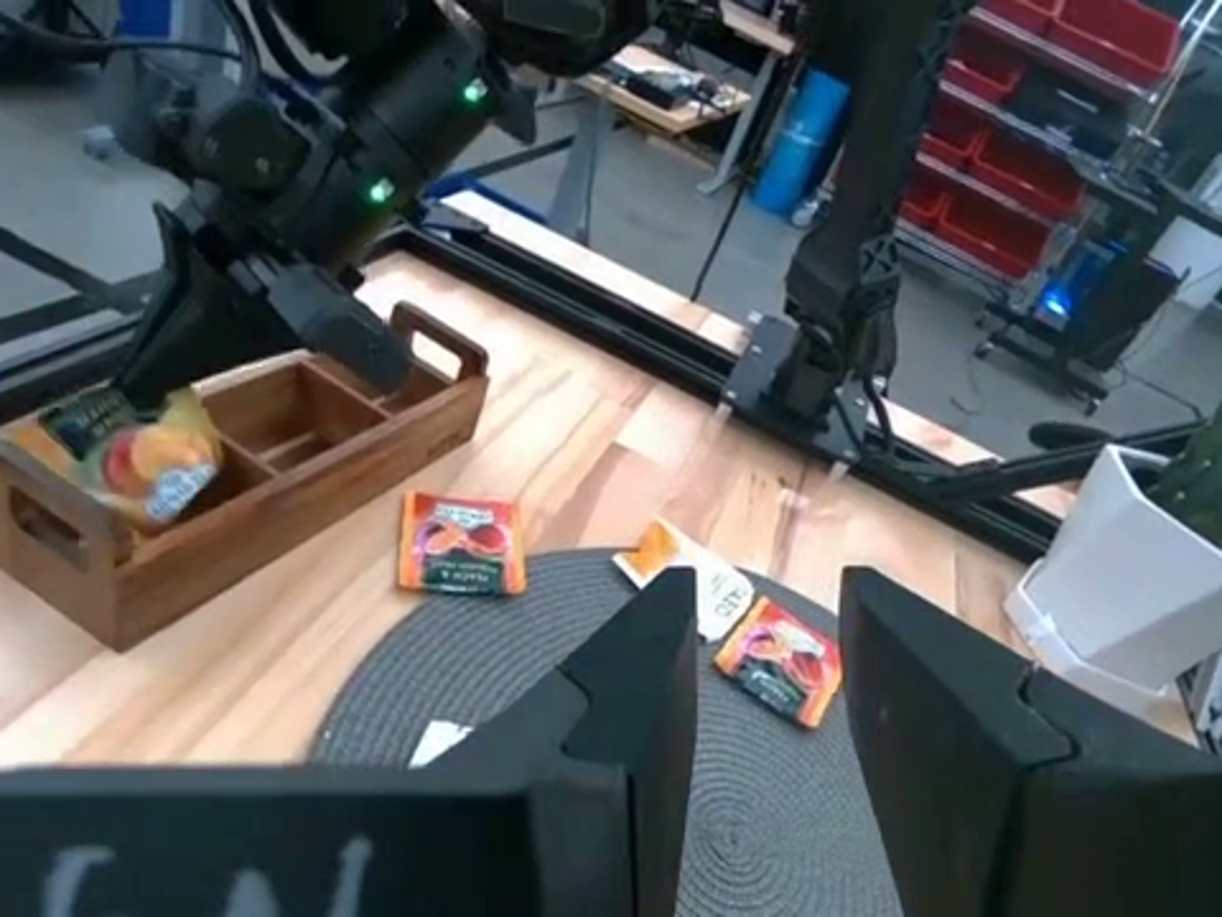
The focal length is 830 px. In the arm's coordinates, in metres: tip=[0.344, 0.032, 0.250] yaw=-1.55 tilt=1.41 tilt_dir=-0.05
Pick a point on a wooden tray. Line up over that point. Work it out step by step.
Wooden tray: pixel (54, 543)
Going straight down, the gripper lands: below the picture
Gap right in the picture ~ -0.197 m
Gap up in the picture ~ 0.175 m
Picture right, in the arm's axes = (cos(yaw), sin(yaw)) = (cos(-1.55), sin(-1.55)) = (0.021, -1.000)
Picture up, in the arm's axes = (-sin(yaw), cos(yaw)) = (1.000, 0.021)
Move = gap right * picture right + gap up * picture up = -0.197 * (0.021, -1.000) + 0.175 * (1.000, 0.021) = (0.171, 0.201) m
Target = tip + move = (0.344, 0.032) + (0.171, 0.201) = (0.515, 0.233) m
Length of the move = sqrt(0.171**2 + 0.201**2) = 0.264 m
Lined up before moving (within 0.02 m)? 0.264 >= 0.02, so no
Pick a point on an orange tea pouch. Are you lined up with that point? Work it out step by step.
Orange tea pouch: pixel (462, 533)
Going straight down, the gripper lands: below the picture
Gap right in the picture ~ -0.057 m
Gap up in the picture ~ 0.292 m
Picture right, in the arm's axes = (cos(yaw), sin(yaw)) = (cos(-1.55), sin(-1.55)) = (0.021, -1.000)
Picture up, in the arm's axes = (-sin(yaw), cos(yaw)) = (1.000, 0.021)
Move = gap right * picture right + gap up * picture up = -0.057 * (0.021, -1.000) + 0.292 * (1.000, 0.021) = (0.291, 0.063) m
Target = tip + move = (0.344, 0.032) + (0.291, 0.063) = (0.635, 0.095) m
Length of the move = sqrt(0.291**2 + 0.063**2) = 0.298 m
Lined up (within 0.02 m)? 0.298 >= 0.02, so no
